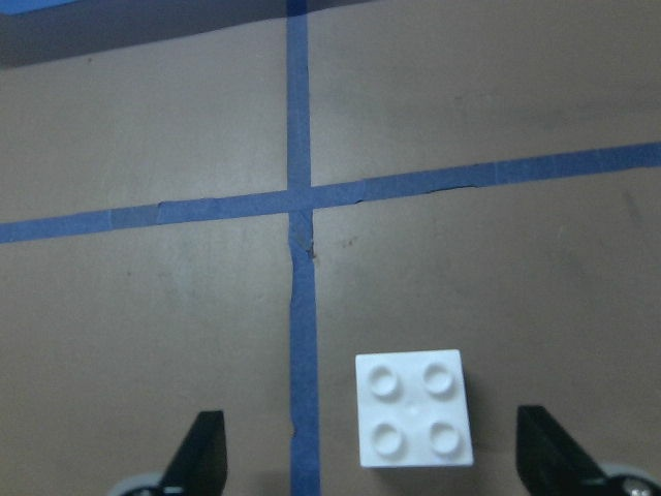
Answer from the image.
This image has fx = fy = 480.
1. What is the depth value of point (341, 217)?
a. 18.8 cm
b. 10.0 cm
a. 18.8 cm
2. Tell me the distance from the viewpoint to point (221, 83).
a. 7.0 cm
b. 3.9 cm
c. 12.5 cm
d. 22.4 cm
d. 22.4 cm
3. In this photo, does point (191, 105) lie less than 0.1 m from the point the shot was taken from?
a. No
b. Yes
a. No
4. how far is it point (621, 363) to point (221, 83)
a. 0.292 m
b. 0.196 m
b. 0.196 m
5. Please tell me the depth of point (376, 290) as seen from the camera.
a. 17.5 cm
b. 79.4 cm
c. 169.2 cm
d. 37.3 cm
a. 17.5 cm
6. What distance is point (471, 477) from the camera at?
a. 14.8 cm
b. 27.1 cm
a. 14.8 cm
